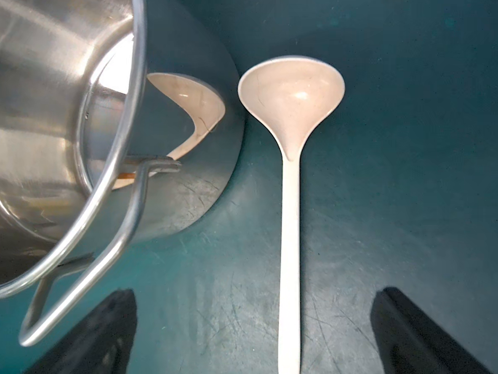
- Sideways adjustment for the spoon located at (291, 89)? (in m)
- 0.04 m to the right
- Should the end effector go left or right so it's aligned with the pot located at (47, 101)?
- left
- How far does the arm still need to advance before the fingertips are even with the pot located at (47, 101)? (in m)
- 0.27 m
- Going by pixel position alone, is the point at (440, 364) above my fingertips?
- no
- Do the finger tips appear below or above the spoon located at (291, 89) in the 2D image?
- below
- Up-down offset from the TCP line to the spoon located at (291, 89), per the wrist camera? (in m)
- 0.02 m up
